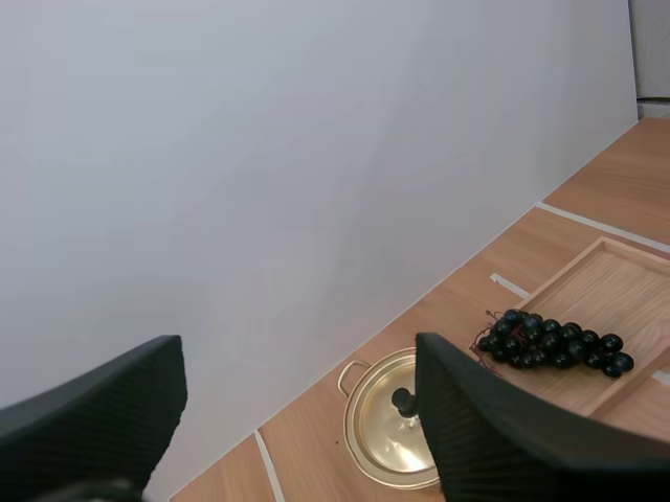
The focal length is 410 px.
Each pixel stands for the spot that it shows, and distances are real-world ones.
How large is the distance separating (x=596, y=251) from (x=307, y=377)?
467 millimetres

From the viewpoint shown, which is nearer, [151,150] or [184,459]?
[151,150]

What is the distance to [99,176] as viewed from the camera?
0.415m

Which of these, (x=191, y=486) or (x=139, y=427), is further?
(x=191, y=486)

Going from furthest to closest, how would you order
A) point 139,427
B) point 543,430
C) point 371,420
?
point 371,420 > point 139,427 > point 543,430

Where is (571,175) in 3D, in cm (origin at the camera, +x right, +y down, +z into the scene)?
(40.7, -13.3, 71.9)

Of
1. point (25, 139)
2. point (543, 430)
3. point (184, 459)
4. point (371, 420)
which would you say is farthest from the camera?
point (184, 459)

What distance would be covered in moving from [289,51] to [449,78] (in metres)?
0.226

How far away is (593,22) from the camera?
61.0 centimetres

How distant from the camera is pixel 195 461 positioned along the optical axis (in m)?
0.625

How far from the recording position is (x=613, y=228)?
59.7cm

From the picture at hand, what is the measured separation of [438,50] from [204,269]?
40.7 cm

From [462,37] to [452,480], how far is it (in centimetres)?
56.3

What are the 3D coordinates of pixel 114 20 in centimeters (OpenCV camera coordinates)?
(-20.7, -21.0, 36.7)

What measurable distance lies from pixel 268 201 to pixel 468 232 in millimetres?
344

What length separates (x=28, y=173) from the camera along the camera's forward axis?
0.388 metres

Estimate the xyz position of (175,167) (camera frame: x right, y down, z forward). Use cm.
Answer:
(-18.3, -9.0, 44.4)

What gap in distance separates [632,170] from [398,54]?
17.76 inches

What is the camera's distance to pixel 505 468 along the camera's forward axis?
0.063 m

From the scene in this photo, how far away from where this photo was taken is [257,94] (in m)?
0.448

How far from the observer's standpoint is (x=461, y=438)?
0.082 metres

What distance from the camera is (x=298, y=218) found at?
0.532 meters
